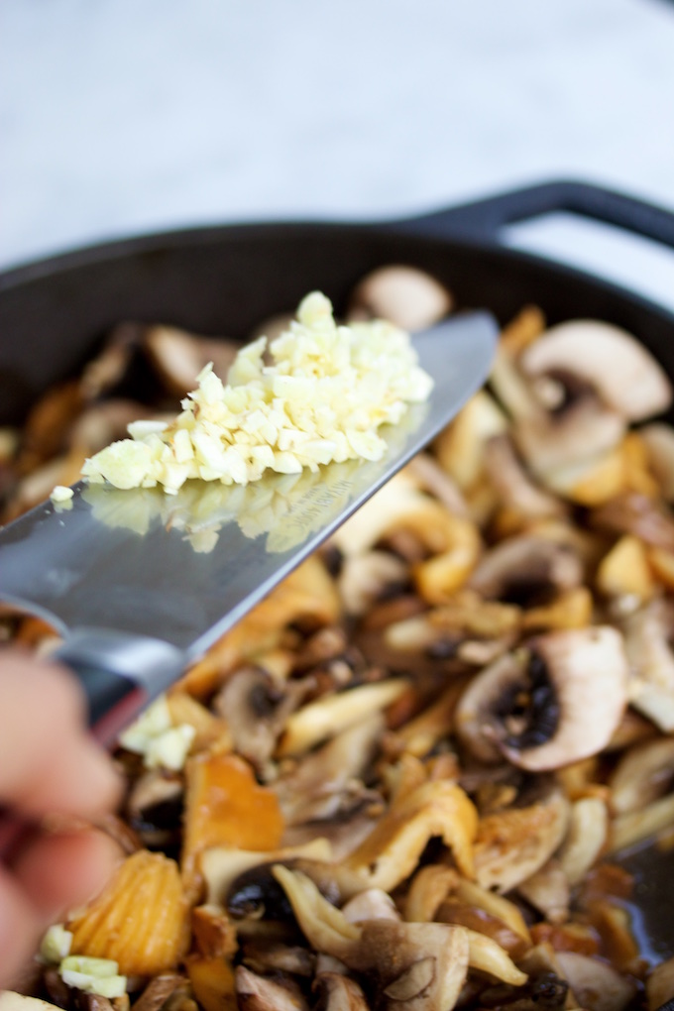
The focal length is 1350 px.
[INFO] the spot at pixel (105, 392) → the browned mushroom slice at (547, 701) length (cm): 16.8
[INFO] camera range to the browned mushroom slice at (547, 701) (cm): 30.5
[INFO] the minced garlic at (279, 406) camera range (cm): 25.5
[INFO] the spot at pixel (105, 392) vs the spot at pixel (567, 840) nearer: spot at pixel (567, 840)
[INFO] camera-to-spot at pixel (246, 260) distance (cm): 41.1
[INFO] the spot at pixel (38, 329) z-depth (cm): 38.9
[INFO] distance between the spot at pixel (567, 840) and the minced garlic at (279, 406) (cm): 11.8
